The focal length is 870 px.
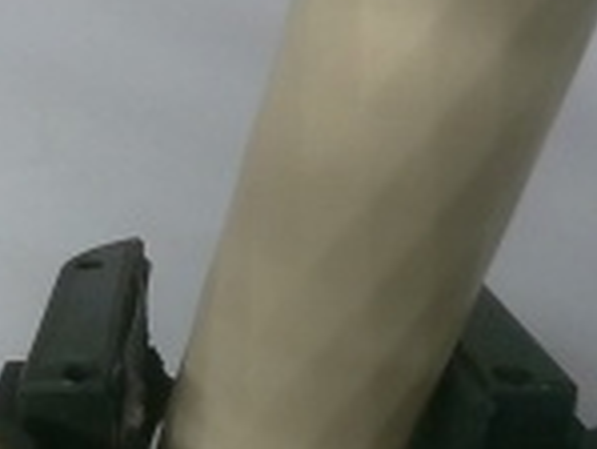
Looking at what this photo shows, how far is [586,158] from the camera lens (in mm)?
168

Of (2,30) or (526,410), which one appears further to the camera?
(2,30)

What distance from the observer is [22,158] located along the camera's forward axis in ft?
0.574

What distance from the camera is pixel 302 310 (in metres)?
0.074

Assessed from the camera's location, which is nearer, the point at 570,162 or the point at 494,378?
the point at 494,378

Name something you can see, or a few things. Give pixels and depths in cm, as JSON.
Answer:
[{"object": "brush handle", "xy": [366, 254], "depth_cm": 7.2}]

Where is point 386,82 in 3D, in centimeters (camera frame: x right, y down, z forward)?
(0.6, -1.1, 6.9)

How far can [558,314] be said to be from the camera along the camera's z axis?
0.513 ft

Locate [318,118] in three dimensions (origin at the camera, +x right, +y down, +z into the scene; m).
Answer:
(0.001, -0.008, 0.071)

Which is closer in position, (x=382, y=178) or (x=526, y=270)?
(x=382, y=178)

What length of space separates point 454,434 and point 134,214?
0.334ft

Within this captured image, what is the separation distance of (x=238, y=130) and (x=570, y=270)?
66 millimetres

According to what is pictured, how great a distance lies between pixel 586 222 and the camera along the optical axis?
16.3 centimetres

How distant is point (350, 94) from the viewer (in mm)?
70

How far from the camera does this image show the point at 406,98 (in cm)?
6.9

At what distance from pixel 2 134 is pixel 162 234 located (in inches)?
1.69

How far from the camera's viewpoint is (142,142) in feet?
0.573
